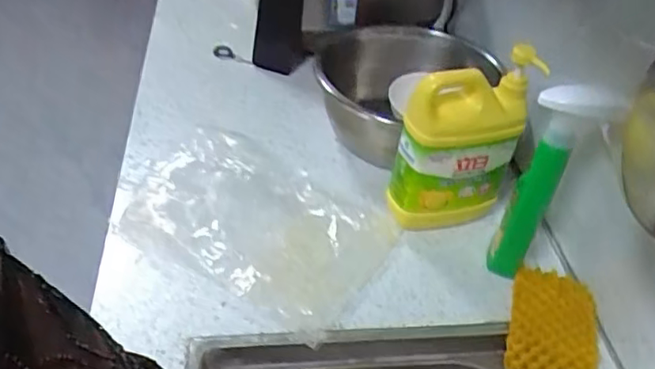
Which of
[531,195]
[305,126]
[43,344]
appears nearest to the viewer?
[43,344]

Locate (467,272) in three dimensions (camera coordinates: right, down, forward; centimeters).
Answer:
(16.4, 10.3, 70.4)

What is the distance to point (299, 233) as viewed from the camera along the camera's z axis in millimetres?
683

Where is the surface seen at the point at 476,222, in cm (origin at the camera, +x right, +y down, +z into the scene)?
(18.0, 4.5, 73.0)

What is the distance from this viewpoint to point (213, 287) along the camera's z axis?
644mm

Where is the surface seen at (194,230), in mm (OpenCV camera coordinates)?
(-149, 51, 680)

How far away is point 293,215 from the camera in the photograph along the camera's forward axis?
2.320 ft

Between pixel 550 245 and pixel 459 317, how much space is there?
166mm

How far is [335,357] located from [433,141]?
247 mm

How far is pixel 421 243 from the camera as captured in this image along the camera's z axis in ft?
2.310

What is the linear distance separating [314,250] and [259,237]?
0.068 m

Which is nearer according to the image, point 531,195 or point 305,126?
point 531,195

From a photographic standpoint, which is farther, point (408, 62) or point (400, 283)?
point (408, 62)

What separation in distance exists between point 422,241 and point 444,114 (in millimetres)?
166

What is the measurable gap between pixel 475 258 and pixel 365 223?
135 millimetres

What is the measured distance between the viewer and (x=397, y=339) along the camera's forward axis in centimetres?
64.2

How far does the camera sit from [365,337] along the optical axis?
2.092 feet

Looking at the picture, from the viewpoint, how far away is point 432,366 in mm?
642

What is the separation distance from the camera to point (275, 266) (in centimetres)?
65.8

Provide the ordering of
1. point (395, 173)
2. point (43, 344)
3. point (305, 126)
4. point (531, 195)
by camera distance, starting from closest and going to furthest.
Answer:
point (43, 344), point (531, 195), point (395, 173), point (305, 126)

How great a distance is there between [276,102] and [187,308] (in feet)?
1.190

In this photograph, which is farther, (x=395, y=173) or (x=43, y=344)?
(x=395, y=173)

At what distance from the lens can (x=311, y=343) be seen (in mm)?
630
